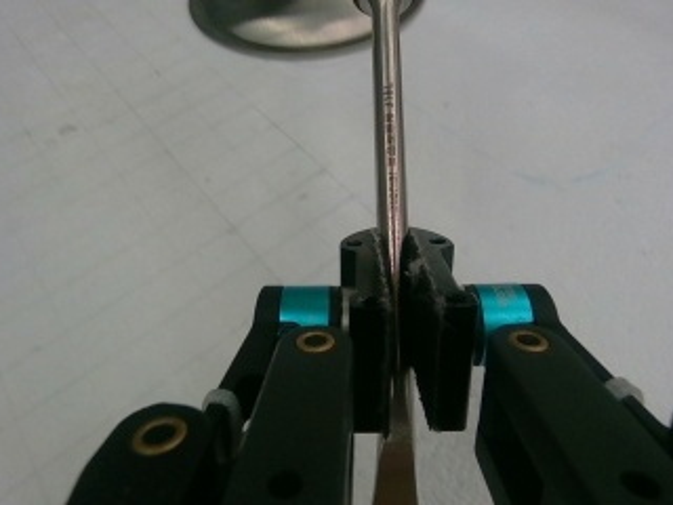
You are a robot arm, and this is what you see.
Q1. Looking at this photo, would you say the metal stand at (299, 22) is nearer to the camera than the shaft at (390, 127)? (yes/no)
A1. No

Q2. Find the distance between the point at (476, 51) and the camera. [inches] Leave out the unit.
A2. 9.6

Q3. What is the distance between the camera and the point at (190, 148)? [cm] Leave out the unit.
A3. 21.3

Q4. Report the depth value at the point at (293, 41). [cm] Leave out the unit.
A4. 24.8

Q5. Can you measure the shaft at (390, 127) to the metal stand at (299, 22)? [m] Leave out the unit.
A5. 0.181

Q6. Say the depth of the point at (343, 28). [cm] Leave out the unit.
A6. 25.1

